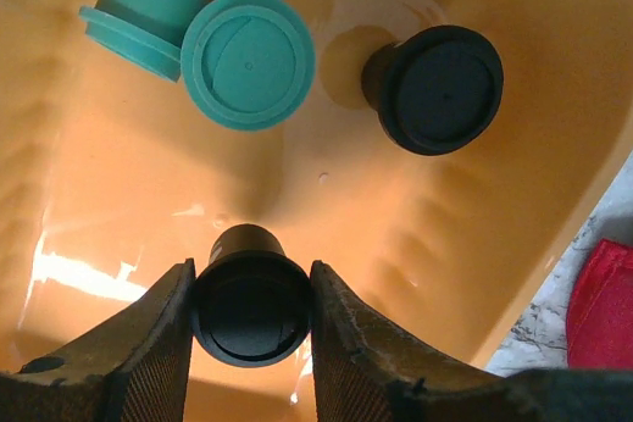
To reach the black cup-shaped capsule near (432, 85), which way would the red cloth near (607, 305) need to slide across the image, right or left? -> left
Starting at the black cup-shaped capsule near (432, 85) in the picture, would you move down or up to reach the red cloth near (607, 305)? -> down
i'm wondering: would 6 cm forward leave the fingertips short of the black cup-shaped capsule near (432, 85)? Reply YES or NO. -> NO
